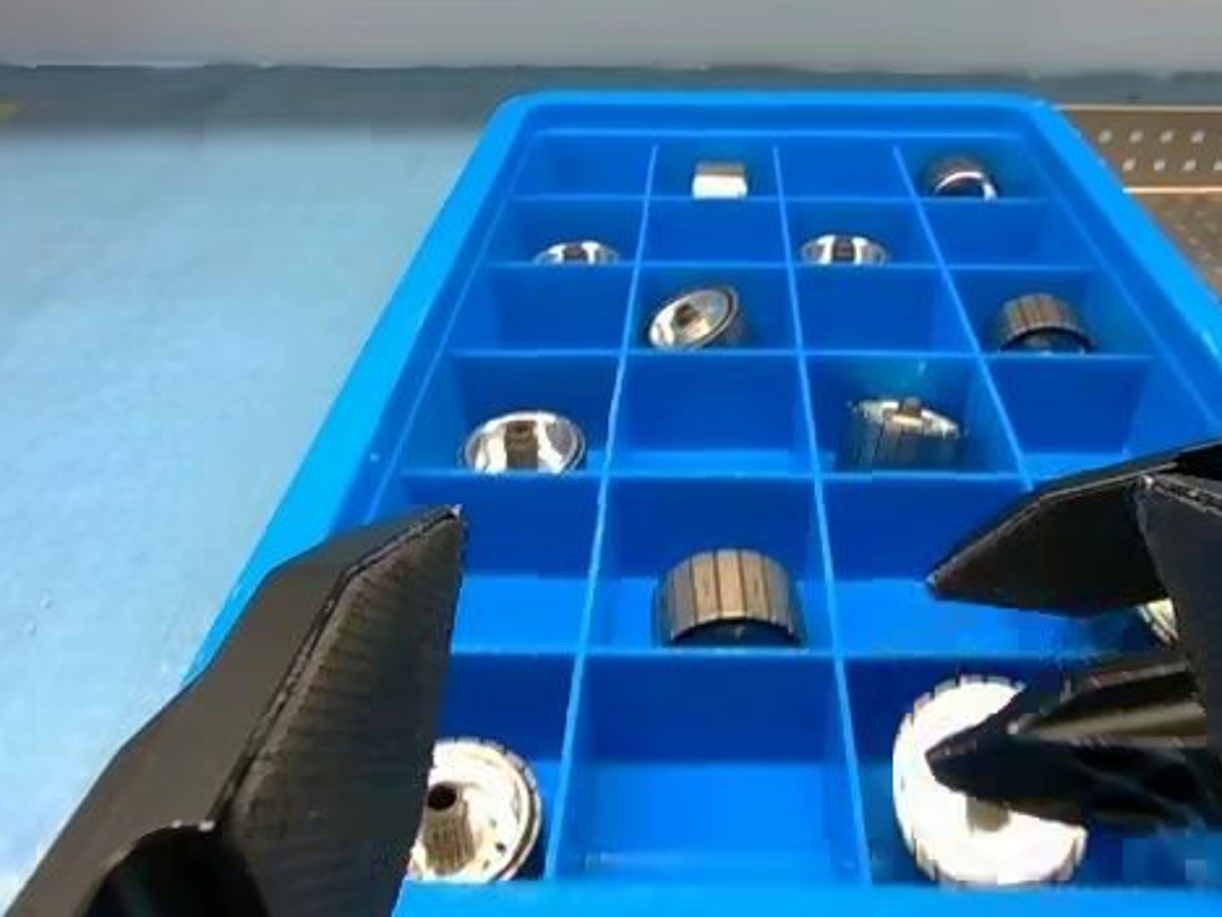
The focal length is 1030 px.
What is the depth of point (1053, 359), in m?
0.287
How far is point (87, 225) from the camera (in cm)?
48.0
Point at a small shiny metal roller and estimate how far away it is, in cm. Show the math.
Position in the image: (724, 594)
Edge pixels: (656, 598), (797, 598)
Apparent size = 797 − 656 = 141 px
True size ≈ 3.1 cm
Depth = focal length × true size / apparent size = 1030 × 3.1 / 141 = 22.6 cm
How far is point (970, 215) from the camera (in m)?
0.386
